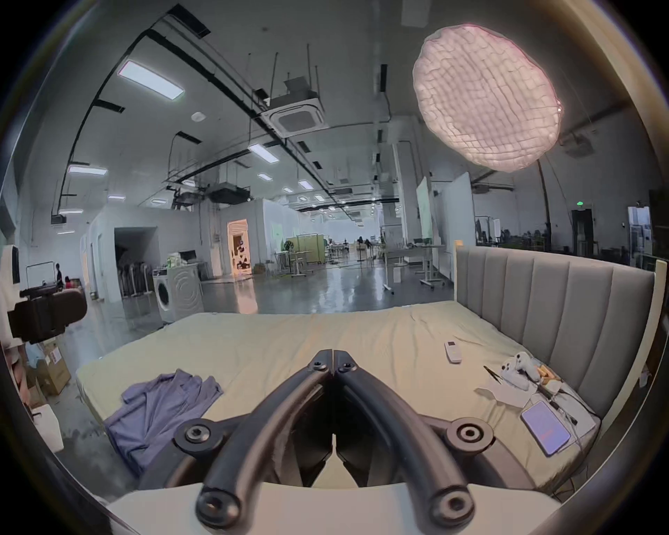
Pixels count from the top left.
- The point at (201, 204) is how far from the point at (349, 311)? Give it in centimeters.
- About 779.7 centimeters.
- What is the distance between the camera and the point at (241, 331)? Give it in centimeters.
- Roughly 100.3 centimeters from the viewpoint.
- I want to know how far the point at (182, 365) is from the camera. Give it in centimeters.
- Approximately 60.3 centimeters.
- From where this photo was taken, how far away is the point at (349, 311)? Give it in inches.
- Approximately 105.8 inches.
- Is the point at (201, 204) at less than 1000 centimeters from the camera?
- yes
